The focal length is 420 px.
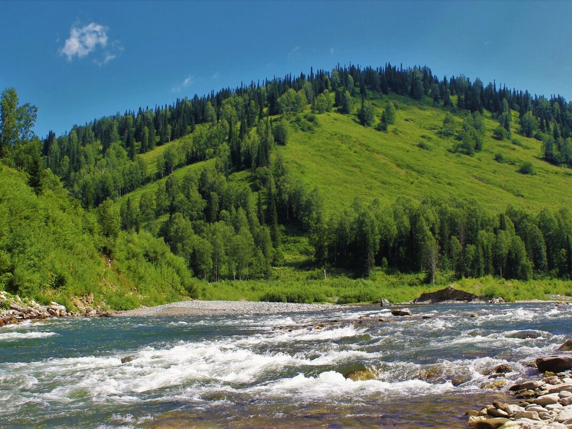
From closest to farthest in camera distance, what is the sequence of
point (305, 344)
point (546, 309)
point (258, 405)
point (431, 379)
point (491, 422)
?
point (491, 422) → point (258, 405) → point (431, 379) → point (305, 344) → point (546, 309)

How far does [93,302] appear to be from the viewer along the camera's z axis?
39199 millimetres

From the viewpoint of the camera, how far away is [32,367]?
49.8 feet

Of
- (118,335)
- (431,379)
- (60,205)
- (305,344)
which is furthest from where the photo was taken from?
(60,205)

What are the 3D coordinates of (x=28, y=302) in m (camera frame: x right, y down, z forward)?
(-19.59, 6.68, 31.75)

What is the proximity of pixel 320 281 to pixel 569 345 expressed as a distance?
63.4 meters

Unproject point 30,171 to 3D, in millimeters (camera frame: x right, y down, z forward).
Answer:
(-29258, -4865, 47710)

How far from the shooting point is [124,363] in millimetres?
15769

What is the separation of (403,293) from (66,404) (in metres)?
63.0

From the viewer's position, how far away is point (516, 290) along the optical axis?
204 feet

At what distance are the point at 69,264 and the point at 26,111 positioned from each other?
44600mm

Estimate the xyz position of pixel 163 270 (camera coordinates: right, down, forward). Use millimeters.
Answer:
(-16253, 7362, 55197)

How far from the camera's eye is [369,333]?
895 inches

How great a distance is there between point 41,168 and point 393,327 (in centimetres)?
4406

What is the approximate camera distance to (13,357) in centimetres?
1663

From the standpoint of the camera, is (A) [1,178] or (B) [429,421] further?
(A) [1,178]

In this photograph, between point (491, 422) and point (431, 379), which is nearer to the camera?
point (491, 422)

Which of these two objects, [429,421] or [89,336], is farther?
[89,336]

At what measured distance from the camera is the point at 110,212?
1964 inches

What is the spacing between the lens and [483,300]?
194 feet

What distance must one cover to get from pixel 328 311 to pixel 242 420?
123ft

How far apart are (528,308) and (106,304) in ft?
133

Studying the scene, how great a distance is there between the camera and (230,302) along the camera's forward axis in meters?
55.5
